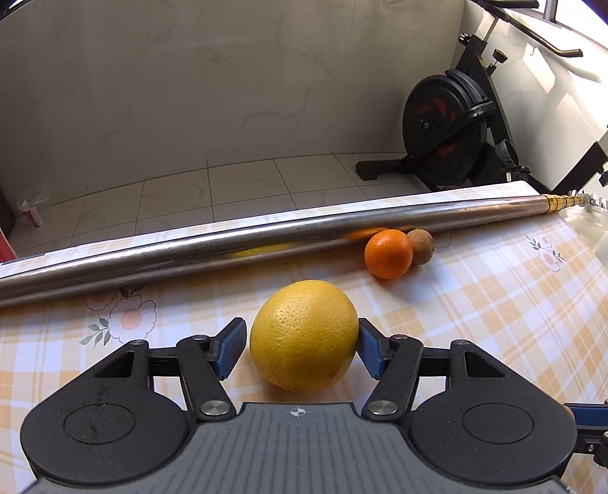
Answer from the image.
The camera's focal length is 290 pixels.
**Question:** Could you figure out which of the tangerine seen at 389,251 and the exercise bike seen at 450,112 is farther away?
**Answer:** the exercise bike

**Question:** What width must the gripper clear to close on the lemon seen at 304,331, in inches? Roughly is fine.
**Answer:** ~2 in

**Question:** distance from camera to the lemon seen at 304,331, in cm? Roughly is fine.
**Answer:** ~12 cm

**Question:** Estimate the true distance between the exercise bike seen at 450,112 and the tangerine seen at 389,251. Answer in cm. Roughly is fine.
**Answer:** ~100 cm

